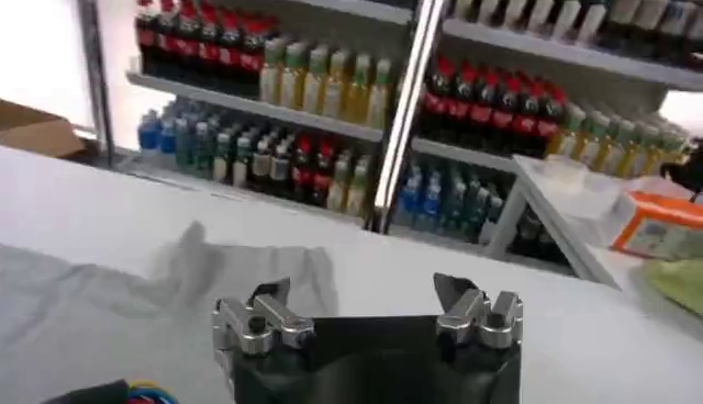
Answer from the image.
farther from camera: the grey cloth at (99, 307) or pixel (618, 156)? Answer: pixel (618, 156)
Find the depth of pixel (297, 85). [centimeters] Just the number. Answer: 117.3
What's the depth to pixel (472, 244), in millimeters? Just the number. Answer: 1300
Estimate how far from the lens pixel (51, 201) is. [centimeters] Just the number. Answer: 41.8
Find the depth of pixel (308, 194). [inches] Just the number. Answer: 52.1
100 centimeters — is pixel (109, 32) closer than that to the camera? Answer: no
